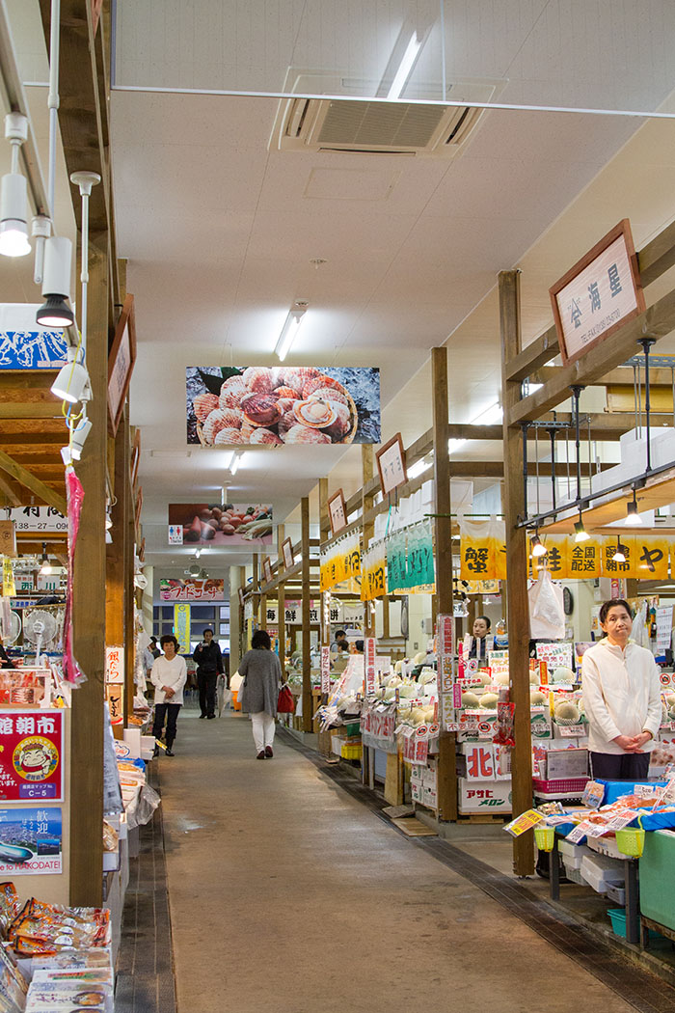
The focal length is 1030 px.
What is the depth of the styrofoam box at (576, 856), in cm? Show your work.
Endpoints: (559, 852), (591, 852)
True span ≈ 18.3 cm
Span in pixels = 591 - 559 = 32 px
Depth = focal length × true span / span in pixels = 1030 × 18.3 / 32 = 589.0 cm
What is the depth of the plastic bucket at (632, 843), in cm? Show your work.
Endpoints: (631, 827), (631, 858)
True span ≈ 15.8 cm
Span in pixels = 858 - 827 = 31 px
Depth = focal length × true span / span in pixels = 1030 × 15.8 / 31 = 525.0 cm
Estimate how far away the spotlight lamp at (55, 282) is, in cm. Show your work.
Endpoints: (54, 236), (54, 328)
True span ≈ 23.8 cm
Span in pixels = 328 - 236 = 92 px
Depth = focal length × true span / span in pixels = 1030 × 23.8 / 92 = 266.5 cm
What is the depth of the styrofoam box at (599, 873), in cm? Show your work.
Endpoints: (580, 873), (624, 873)
True span ≈ 24.3 cm
Span in pixels = 624 - 580 = 44 px
Depth = focal length × true span / span in pixels = 1030 × 24.3 / 44 = 568.8 cm
